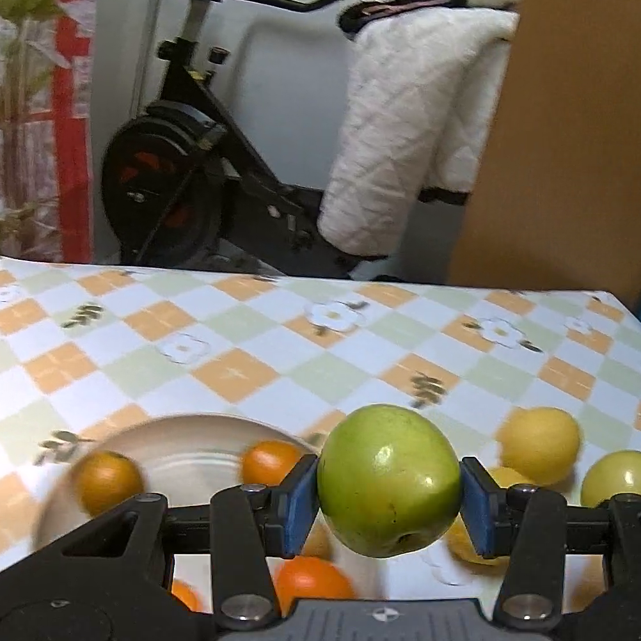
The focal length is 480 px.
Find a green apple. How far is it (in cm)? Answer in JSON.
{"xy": [388, 478], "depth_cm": 12.9}
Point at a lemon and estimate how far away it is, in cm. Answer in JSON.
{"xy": [541, 441], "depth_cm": 31.2}
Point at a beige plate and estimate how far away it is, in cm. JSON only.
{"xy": [189, 458], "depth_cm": 29.0}
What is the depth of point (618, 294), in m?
0.705
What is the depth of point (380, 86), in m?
0.763
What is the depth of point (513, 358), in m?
0.475
